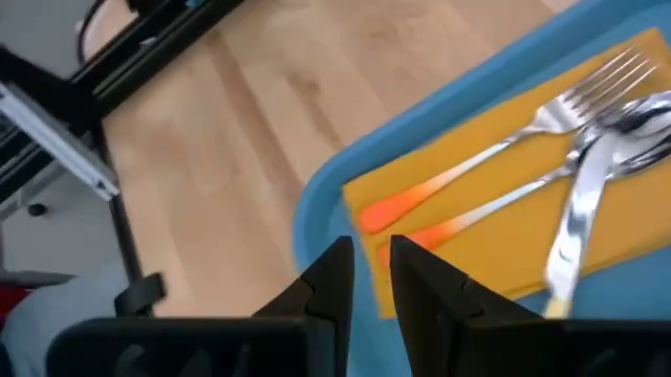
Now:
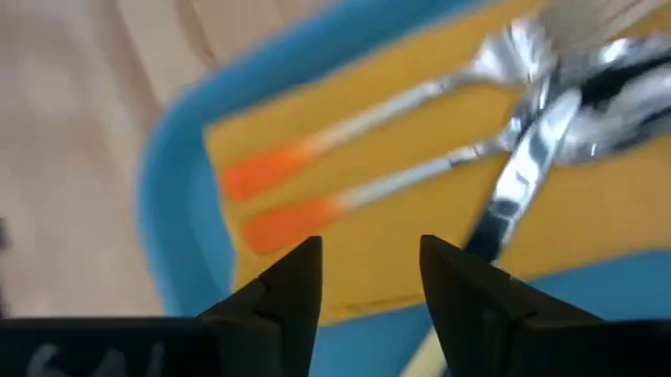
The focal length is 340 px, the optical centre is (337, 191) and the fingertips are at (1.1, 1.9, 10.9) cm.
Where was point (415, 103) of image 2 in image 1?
[496, 151]
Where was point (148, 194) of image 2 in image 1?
[303, 234]
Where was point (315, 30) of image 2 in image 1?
[420, 113]
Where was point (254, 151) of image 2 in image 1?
[381, 195]
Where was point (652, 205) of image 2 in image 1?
out of view
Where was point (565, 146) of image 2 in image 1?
[613, 165]
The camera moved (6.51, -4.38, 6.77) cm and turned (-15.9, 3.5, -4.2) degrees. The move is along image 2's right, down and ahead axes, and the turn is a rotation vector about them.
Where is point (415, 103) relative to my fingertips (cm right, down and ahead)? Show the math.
Match in image 1: (496, 151)
Lens distortion: small
Corrected for the turn = (496, 151) rotated by (15.9, -3.5, 4.2) degrees = (487, 64)
Shift in x = 487 − 415 = 72 px
Pixels from centre = 487 − 337 = 150 px
Depth = (focal length × move right − pixels from centre × move ahead) ÷ shift = (340 × 6.51 − 150 × 6.77) ÷ 72 = (2213.4 − 1015.5) ÷ 72 = 1197.9 ÷ 72 = 16.6 cm
Right of the camera = (x − centre x) × depth ÷ focal length = (415 − 337) × 16.6 ÷ 340 = 3.8 cm
Down from the camera = (y − centre y) × depth ÷ focal length = (103 − 191) × 16.6 ÷ 340 = -4.3 cm
Offset = (right, down, depth) − fingertips = (3.8, -4.3, 16.6) − (1.1, 1.9, 10.9) = (2.7, -6.2, 5.7) cm
Would the fingertips close on that exact spot? no
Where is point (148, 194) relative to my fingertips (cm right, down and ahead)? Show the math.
Match in image 1: (303, 234)
Lens distortion: small
Corrected for the turn = (303, 234) rotated by (15.9, -3.5, 4.2) degrees = (282, 136)
Shift in x = 282 − 148 = 134 px
Pixels from centre = 282 − 337 = -55 px
Depth = (focal length × move right − pixels from centre × move ahead) ÷ shift = (340 × 6.51 − (-55) × 6.77) ÷ 134 = (2213.4 − (-372.35)) ÷ 134 = 2585.75 ÷ 134 = 19.3 cm
Right of the camera = (x − centre x) × depth ÷ focal length = (148 − 337) × 19.3 ÷ 340 = -10.7 cm
Down from the camera = (y − centre y) × depth ÷ focal length = (194 − 191) × 19.3 ÷ 340 = 0.2 cm
Offset = (right, down, depth) − fingertips = (-10.7, 0.2, 19.3) − (1.1, 1.9, 10.9) = (-11.8, -1.7, 8.4) cm
Would the fingertips close on that exact spot? no
